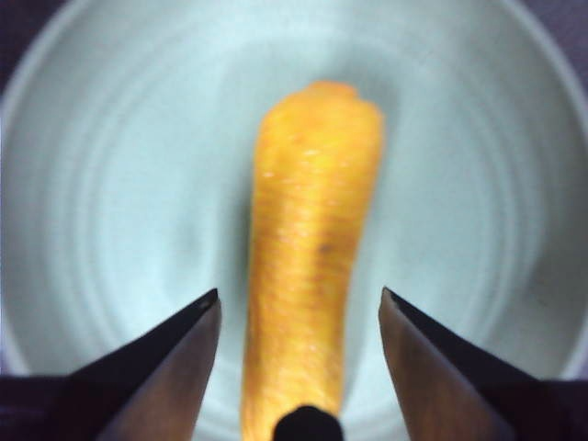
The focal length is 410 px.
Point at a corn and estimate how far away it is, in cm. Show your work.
Position in the image: (307, 266)
Opposite edges: (250, 259), (353, 264)
Span in pixels = √((353 - 250)² + (264 - 259)²) = 103 px
True span ≈ 3.1 cm
Depth = focal length · true span / span in pixels = 410 · 3.1 / 103 = 12.3 cm
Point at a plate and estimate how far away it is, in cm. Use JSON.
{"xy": [110, 184], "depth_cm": 15.0}
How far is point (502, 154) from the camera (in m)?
0.148
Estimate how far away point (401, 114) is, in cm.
15.0
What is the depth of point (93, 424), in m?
0.063
